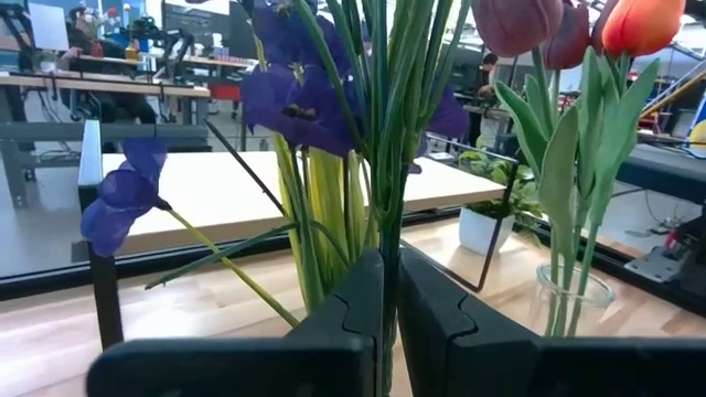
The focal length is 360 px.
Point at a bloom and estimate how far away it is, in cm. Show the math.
Location: (515, 22)
Edges: (478, 28), (557, 28)
Span in the image = 557 - 478 = 79 px
True span ≈ 3.7 cm
Depth = focal length × true span / span in the image = 360 × 3.7 / 79 = 16.9 cm
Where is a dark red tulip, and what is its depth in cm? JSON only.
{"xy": [565, 47], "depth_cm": 24.4}
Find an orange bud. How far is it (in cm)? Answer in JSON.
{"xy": [641, 29], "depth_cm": 20.0}
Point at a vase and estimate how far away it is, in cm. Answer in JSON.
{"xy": [567, 312], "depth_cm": 23.4}
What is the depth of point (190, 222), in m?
0.23
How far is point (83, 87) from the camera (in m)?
2.19
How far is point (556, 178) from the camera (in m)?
0.20
